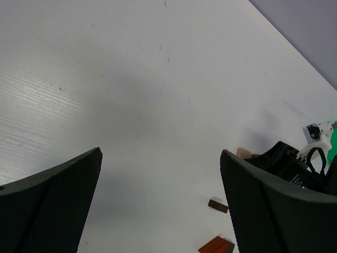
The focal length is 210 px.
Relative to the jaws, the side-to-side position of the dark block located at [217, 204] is 11.4 centimetres right.
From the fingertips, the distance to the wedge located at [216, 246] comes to 38.0 centimetres.
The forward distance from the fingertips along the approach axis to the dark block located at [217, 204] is 7.4 centimetres.
